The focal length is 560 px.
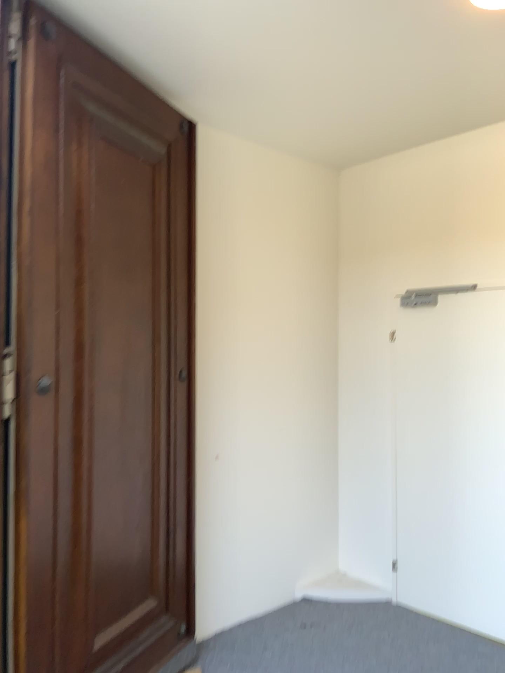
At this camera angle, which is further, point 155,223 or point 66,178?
point 155,223

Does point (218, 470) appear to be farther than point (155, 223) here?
Yes

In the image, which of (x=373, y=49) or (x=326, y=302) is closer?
(x=373, y=49)

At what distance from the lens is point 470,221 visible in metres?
3.36

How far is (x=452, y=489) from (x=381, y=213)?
6.07ft

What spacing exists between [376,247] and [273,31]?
6.12ft

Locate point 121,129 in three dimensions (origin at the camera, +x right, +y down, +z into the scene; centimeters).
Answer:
(-55, -85, 238)

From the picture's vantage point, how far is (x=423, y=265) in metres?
3.58

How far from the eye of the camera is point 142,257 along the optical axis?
100.0 inches

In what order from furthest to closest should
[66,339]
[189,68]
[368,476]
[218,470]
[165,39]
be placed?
[368,476] → [218,470] → [189,68] → [165,39] → [66,339]

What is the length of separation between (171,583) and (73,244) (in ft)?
5.57

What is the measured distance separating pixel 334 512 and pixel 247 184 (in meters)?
2.38

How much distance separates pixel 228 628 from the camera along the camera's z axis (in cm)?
325

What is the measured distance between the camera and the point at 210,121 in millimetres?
3230

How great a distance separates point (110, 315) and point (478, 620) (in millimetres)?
2724

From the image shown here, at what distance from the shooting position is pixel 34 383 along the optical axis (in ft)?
6.37

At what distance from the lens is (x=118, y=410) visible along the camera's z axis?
236 cm

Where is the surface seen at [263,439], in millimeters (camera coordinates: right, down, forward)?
(74, 701, 3568)

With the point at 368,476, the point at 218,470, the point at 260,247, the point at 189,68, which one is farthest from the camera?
the point at 368,476

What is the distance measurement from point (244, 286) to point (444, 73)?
1.58 meters

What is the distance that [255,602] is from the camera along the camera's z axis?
3492mm

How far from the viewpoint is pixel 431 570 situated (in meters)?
3.48

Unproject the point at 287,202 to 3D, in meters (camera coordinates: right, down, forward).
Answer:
(0.24, -0.85, 3.74)
